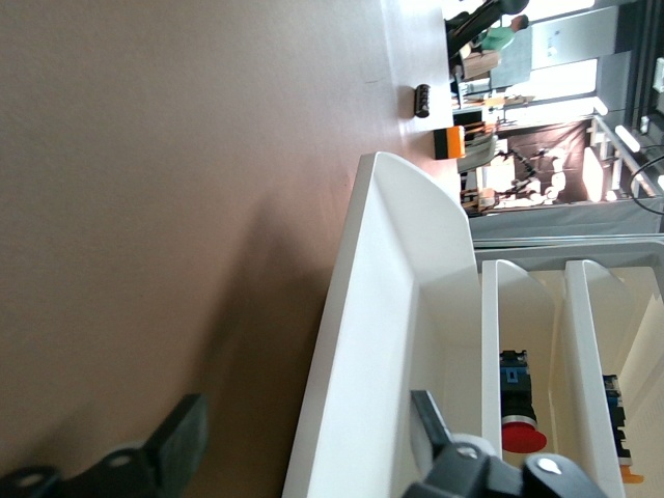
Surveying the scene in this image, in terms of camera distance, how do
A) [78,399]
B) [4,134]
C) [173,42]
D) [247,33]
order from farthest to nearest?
[247,33]
[173,42]
[78,399]
[4,134]

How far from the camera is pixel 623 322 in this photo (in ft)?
1.198

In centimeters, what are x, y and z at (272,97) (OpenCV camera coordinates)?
(-4.9, -12.3, 31.5)

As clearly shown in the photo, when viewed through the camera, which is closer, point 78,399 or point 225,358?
point 78,399

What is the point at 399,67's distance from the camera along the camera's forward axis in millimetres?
713

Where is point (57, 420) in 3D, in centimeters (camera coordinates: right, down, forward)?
(-11.1, 6.7, 15.9)

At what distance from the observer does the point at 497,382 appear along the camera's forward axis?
0.941 feet

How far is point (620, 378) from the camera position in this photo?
404mm

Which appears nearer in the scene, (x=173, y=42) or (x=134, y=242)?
(x=134, y=242)

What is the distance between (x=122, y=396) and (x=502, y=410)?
10.78 inches

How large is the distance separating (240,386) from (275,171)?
16.1cm

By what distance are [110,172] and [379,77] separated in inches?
19.46

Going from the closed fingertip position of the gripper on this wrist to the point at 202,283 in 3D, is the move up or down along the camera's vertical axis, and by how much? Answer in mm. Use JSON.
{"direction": "up", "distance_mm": 44}

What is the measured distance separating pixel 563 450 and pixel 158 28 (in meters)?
0.415

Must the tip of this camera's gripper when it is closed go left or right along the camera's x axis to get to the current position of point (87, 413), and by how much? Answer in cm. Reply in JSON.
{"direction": "left", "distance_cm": 9.5}

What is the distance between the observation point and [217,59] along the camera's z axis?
0.838ft

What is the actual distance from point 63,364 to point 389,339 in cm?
20.5

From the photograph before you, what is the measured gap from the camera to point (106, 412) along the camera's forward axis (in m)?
0.178

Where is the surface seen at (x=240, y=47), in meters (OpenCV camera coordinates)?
(-0.066, -0.144, 0.278)

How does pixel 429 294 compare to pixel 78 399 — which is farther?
pixel 429 294

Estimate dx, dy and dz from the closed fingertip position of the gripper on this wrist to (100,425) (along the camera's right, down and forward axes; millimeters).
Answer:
(-93, 14, 11)

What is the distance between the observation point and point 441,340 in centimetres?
40.7

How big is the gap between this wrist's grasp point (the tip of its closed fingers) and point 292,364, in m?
0.171

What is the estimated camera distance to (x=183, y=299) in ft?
0.730

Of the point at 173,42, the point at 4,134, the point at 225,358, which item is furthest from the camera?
the point at 225,358

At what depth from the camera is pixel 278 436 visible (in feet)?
1.007

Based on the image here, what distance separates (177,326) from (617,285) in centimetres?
35.3
